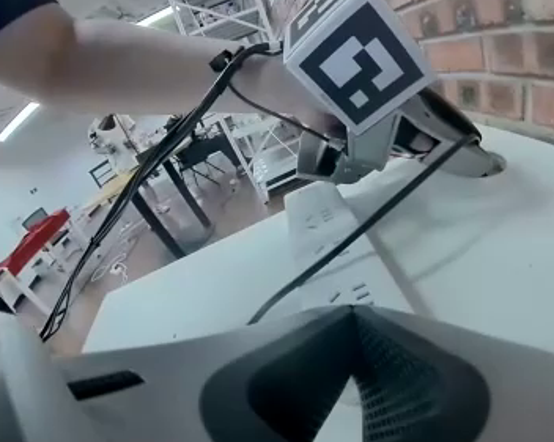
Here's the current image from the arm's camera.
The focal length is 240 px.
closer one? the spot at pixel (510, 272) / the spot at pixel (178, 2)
The spot at pixel (510, 272)

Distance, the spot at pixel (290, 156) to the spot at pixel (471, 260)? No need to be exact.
84 inches

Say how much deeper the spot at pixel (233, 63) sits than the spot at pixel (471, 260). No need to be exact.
1 inch

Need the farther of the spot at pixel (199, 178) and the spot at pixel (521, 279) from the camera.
The spot at pixel (199, 178)

